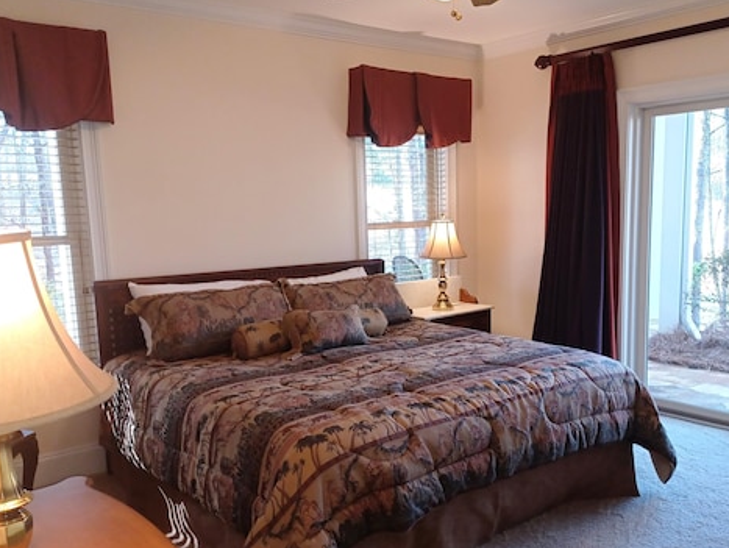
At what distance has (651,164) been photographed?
4412 millimetres

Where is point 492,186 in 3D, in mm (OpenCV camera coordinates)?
(1001, -679, 5302)

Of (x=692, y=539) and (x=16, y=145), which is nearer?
(x=692, y=539)

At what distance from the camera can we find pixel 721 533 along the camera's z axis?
277 centimetres

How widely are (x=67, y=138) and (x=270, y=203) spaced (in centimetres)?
119

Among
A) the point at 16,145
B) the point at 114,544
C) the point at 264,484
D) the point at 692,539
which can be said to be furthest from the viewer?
the point at 16,145

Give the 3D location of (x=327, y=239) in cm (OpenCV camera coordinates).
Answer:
(-25, -23, 463)

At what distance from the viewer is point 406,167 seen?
508 centimetres

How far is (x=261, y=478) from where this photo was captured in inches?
90.5

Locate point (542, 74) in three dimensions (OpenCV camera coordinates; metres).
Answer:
(1.27, -1.42, 4.85)

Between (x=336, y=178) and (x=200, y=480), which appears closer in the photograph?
(x=200, y=480)

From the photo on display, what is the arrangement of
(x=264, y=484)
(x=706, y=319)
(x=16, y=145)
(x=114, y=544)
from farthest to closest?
(x=706, y=319), (x=16, y=145), (x=264, y=484), (x=114, y=544)

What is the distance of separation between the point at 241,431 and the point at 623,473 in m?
1.83

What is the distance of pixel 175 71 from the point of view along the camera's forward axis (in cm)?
398

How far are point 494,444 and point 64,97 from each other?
267 cm

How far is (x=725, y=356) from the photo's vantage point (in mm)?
4247

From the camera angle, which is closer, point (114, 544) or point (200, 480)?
point (114, 544)

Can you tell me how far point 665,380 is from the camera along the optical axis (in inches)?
180

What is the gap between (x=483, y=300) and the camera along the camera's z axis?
5485 mm

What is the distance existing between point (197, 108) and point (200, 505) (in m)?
2.35

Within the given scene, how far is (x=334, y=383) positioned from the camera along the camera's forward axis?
283 centimetres

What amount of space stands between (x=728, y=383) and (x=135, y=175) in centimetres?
385

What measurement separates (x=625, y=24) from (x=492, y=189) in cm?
151
